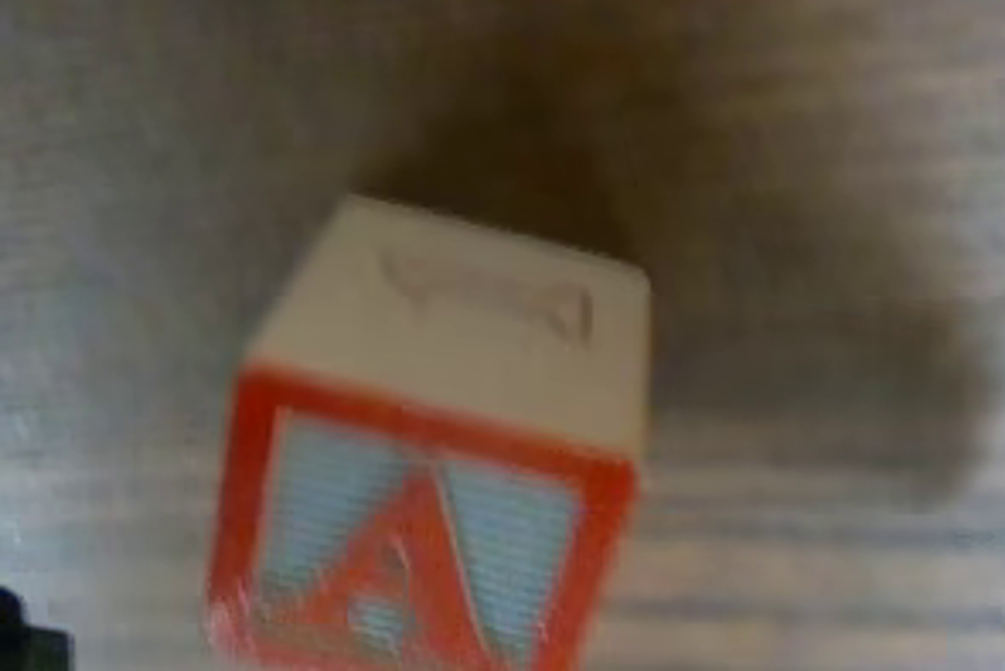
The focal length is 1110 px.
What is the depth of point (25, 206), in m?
0.112
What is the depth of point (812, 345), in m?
0.107
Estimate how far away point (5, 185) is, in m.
0.111
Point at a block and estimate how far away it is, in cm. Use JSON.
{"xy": [437, 407], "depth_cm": 7.8}
